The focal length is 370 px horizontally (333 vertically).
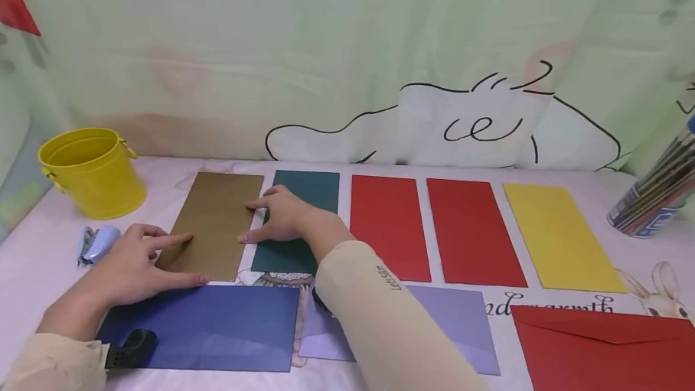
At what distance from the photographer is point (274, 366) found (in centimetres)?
38.7

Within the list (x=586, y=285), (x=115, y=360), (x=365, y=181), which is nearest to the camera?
(x=115, y=360)

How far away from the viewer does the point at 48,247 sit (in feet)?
1.56

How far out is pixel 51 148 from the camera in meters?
0.48

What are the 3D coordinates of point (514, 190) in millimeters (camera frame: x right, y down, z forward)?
(282, -10, 621)

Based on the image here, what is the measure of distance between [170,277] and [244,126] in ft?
0.96

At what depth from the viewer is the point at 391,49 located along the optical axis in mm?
478

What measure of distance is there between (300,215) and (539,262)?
1.113 feet

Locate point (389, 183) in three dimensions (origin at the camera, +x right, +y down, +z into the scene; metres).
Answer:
(0.070, -0.022, 0.620)

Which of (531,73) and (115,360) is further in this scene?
(531,73)

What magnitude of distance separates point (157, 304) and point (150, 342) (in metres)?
0.05

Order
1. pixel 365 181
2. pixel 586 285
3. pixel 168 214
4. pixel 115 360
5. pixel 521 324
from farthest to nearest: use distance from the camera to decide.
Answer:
pixel 365 181
pixel 168 214
pixel 586 285
pixel 521 324
pixel 115 360

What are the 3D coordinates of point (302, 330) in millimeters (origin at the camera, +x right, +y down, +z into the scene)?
(-51, 172, 419)

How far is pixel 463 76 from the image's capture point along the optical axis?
0.51 metres

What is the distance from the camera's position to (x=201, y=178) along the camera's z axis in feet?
1.98

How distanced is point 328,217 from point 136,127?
400mm

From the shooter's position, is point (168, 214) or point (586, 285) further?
point (168, 214)

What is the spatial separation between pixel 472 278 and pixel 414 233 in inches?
4.12

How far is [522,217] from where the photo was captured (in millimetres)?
578

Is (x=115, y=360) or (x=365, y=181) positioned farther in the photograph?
(x=365, y=181)

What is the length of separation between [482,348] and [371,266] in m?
0.19

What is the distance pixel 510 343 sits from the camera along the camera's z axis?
16.57 inches

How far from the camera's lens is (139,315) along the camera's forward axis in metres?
0.42
